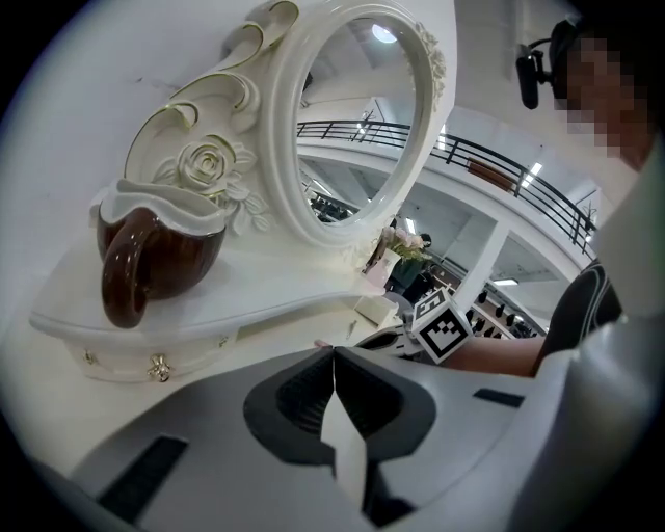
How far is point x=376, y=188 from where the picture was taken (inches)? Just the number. 134.1
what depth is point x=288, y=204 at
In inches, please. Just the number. 8.9
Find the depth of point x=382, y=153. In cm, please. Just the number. 258.5
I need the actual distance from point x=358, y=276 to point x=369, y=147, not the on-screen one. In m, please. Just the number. 3.462
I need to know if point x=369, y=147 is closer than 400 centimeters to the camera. yes
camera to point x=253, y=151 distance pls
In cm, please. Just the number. 15.3
